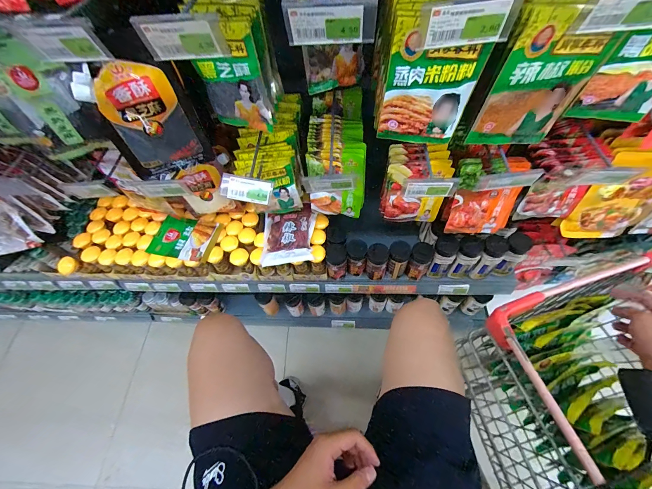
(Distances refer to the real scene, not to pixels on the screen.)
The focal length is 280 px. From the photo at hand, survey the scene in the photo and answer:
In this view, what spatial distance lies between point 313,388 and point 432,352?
0.695m

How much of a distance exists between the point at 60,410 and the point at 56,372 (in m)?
0.285

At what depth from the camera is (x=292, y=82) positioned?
25.51 inches

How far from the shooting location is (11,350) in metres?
1.133

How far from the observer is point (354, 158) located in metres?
0.586

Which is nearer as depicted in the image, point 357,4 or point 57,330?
point 357,4

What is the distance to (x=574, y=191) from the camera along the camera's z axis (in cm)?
60.0

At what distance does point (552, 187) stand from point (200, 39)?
67.9 centimetres

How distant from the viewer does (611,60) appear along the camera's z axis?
406 mm

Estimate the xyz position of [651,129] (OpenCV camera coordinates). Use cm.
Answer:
(57.8, -20.3, 49.6)

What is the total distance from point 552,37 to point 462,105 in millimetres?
122

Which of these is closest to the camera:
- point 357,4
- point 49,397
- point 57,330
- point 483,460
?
point 357,4

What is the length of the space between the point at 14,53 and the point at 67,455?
189.0cm

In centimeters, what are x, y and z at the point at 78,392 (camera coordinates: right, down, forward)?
(-121.3, 72.8, 137.5)

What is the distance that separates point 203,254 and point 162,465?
3.137 feet

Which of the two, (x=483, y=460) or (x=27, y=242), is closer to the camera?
(x=483, y=460)

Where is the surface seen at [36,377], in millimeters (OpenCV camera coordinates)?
(-1284, 589, 1242)

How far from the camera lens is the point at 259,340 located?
3.443ft

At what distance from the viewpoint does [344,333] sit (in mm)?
1110

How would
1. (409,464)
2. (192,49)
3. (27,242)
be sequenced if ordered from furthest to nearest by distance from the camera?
(27,242) > (409,464) > (192,49)

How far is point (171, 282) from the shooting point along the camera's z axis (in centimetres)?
84.5

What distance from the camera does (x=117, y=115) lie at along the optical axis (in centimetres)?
42.7

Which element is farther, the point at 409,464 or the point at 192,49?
the point at 409,464
